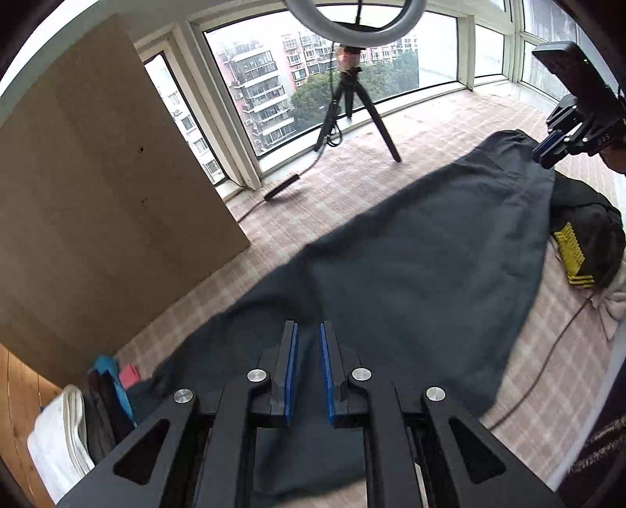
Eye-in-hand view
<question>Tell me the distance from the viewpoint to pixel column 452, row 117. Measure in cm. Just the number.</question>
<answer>45.9</answer>
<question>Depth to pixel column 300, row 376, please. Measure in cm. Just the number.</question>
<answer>22.4</answer>
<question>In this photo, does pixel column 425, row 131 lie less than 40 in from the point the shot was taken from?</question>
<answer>yes</answer>
